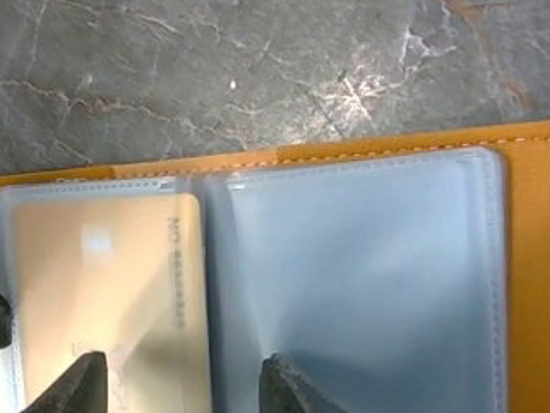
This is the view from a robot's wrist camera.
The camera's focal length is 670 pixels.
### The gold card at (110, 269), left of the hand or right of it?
Left

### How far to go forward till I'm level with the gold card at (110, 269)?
About 2.6 centimetres

